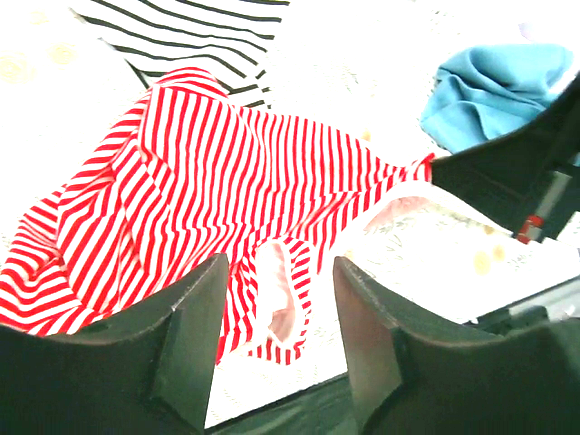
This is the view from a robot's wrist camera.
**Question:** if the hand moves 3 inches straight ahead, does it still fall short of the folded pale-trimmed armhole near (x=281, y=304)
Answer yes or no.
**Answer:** No

